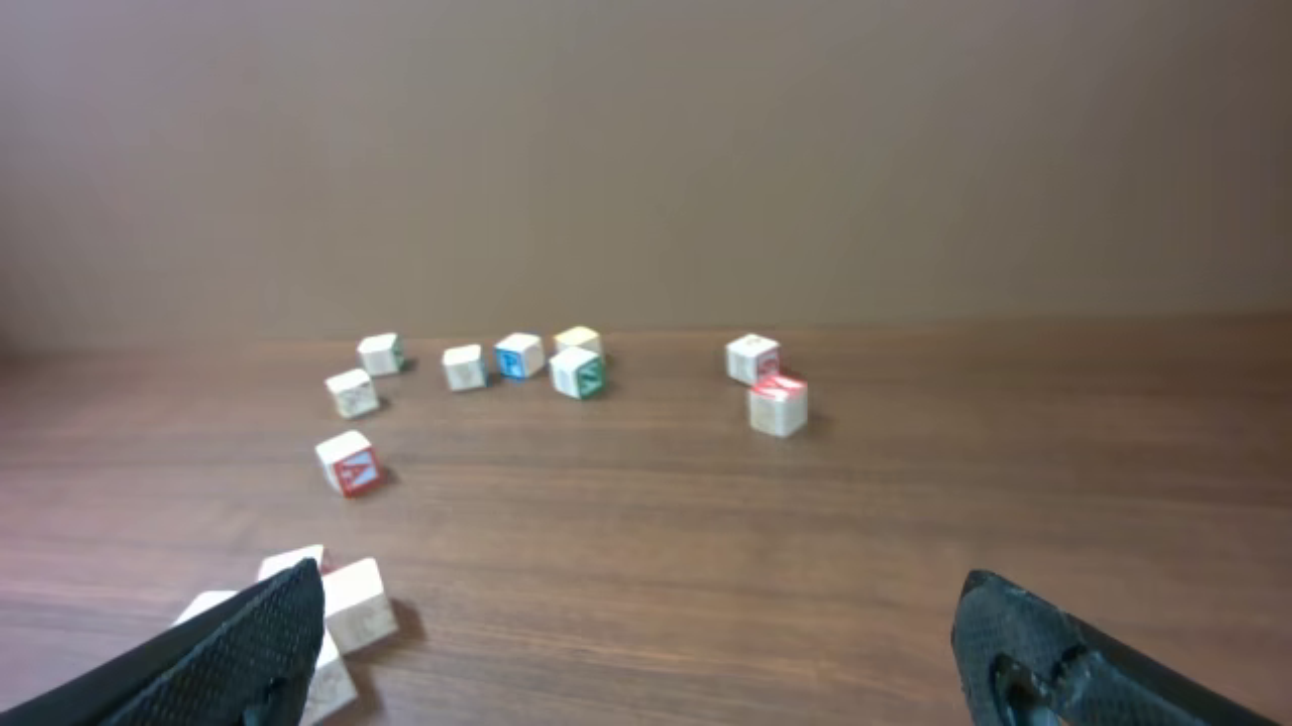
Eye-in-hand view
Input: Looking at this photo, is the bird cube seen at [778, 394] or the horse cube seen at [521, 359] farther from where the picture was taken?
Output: The horse cube.
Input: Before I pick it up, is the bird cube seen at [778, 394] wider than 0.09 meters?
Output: No.
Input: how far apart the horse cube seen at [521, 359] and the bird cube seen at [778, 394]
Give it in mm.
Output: Approximately 239 millimeters.
